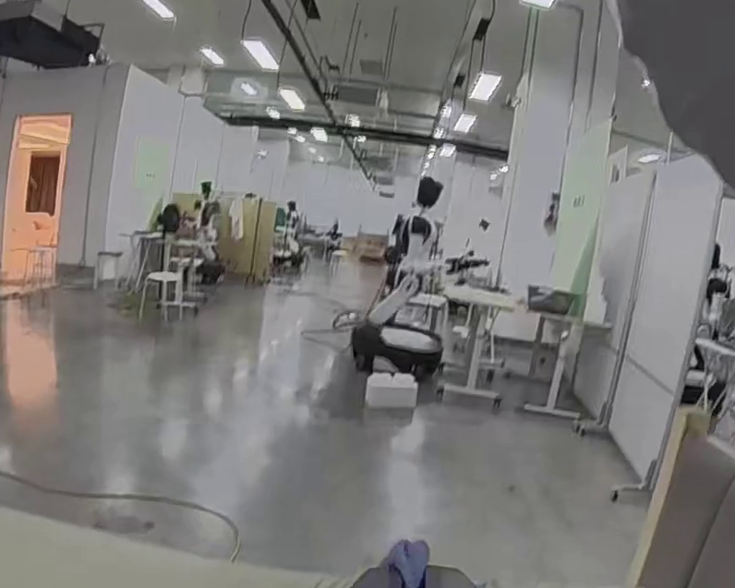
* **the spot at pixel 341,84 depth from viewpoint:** 7.46 metres.
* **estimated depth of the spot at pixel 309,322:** 5.54 metres.
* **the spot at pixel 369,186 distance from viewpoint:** 6.89 metres.
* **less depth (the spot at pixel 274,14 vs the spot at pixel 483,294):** The spot at pixel 483,294.
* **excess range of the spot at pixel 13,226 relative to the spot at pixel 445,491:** 4.05 metres.
